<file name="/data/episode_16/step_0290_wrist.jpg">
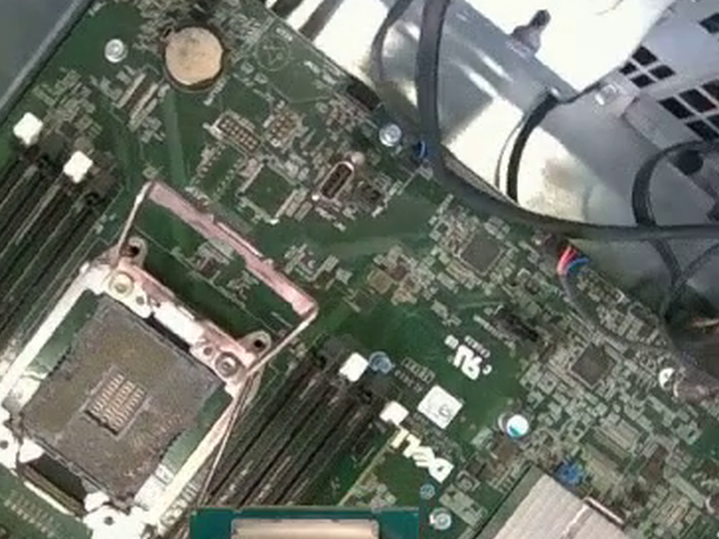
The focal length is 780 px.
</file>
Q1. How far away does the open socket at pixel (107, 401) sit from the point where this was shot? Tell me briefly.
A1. 26.7 centimetres, roughly.

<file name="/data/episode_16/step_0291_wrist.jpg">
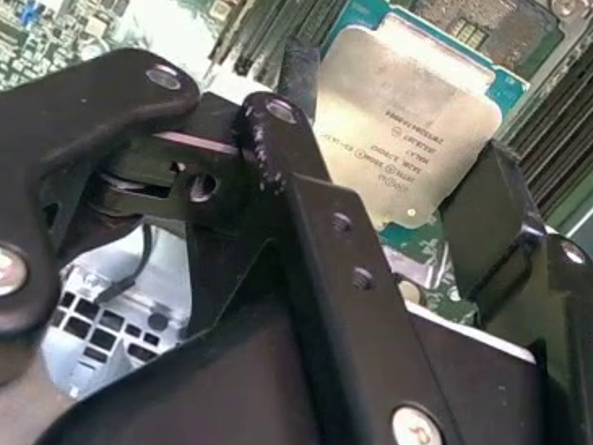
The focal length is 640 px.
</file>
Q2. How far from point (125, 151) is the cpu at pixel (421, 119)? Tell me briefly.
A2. Around 6.8 centimetres.

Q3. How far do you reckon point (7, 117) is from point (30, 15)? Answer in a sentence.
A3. My estimate is 19.7 centimetres.

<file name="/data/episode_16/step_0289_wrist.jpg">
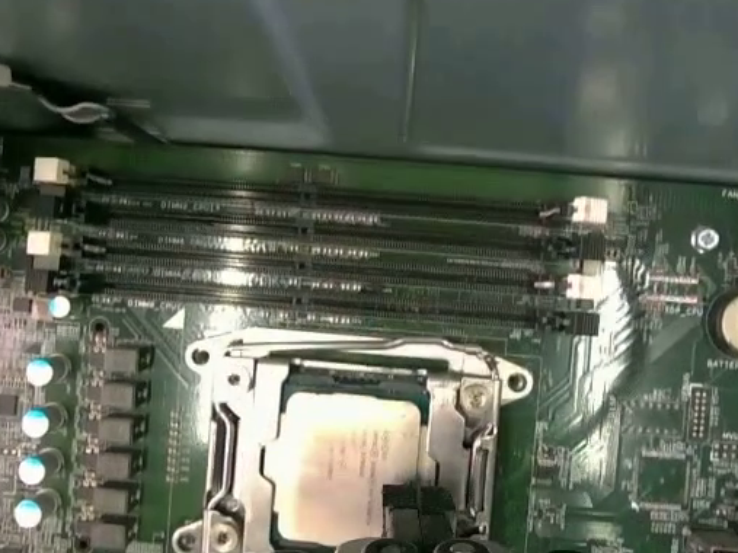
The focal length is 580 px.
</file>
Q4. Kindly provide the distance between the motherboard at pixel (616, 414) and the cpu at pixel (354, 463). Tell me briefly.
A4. Roughly 7.9 centimetres.

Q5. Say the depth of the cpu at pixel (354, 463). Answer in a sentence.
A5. It's 16.4 centimetres away.

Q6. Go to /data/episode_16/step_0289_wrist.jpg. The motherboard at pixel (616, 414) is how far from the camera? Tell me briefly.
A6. Roughly 16.9 centimetres.

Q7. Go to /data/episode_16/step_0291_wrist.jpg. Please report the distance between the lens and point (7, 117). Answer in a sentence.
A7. That's 8.1 centimetres.

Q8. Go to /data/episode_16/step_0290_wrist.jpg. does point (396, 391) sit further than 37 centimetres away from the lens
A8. No

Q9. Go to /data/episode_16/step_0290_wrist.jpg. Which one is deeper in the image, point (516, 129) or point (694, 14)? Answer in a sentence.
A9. My answer is point (516, 129).

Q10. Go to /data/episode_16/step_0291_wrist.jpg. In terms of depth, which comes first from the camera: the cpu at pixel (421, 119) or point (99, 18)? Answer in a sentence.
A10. I'd say the cpu at pixel (421, 119).

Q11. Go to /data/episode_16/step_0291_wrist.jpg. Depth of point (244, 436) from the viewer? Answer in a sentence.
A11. It's about 6.4 centimetres away.

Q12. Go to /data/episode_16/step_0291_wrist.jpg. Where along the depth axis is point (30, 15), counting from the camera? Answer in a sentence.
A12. The depth is 25.2 centimetres.

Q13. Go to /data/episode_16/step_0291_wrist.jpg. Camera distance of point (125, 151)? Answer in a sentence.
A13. Its depth is about 10.0 centimetres.

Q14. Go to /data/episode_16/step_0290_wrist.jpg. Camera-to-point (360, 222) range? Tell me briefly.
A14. Depth: 28.5 centimetres.

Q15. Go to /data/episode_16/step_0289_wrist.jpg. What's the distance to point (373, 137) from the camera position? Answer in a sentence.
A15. The depth is 15.9 centimetres.

